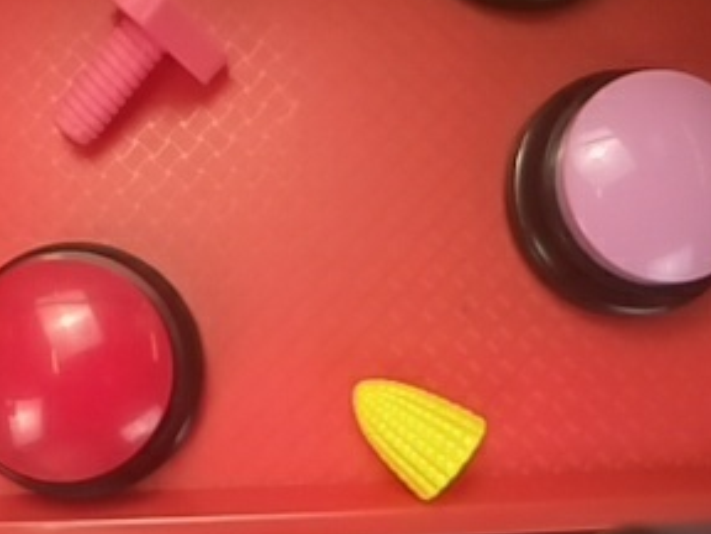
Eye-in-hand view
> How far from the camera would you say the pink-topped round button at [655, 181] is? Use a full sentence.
Along the camera's viewing axis, the pink-topped round button at [655, 181] is 11.2 inches out.
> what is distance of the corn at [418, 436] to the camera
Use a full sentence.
Along the camera's viewing axis, the corn at [418, 436] is 10.6 inches out.
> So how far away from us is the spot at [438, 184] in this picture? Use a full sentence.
As far as I can tell, the spot at [438, 184] is 12.1 inches from the camera.
